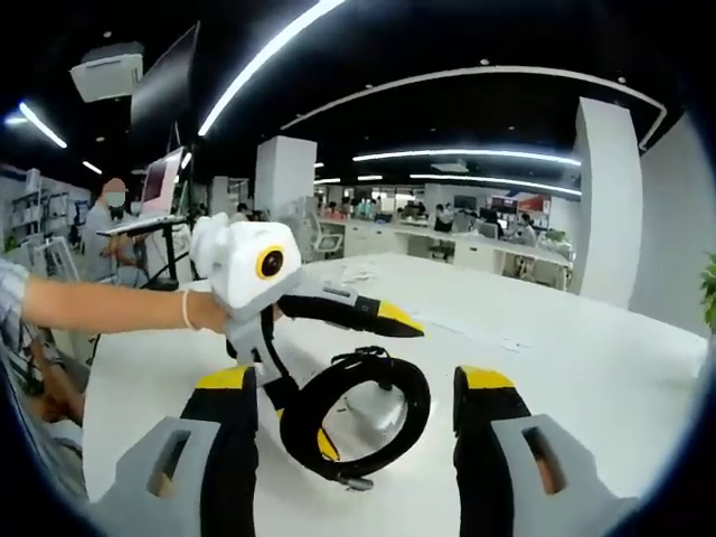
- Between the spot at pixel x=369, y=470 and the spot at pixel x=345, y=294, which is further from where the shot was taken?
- The spot at pixel x=345, y=294
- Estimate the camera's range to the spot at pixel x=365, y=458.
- Approximately 126 millimetres
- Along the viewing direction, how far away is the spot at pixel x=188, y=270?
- Approximately 1620 millimetres
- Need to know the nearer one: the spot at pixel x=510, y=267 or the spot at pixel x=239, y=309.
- The spot at pixel x=239, y=309
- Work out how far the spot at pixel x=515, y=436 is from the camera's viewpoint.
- Approximately 48 millimetres
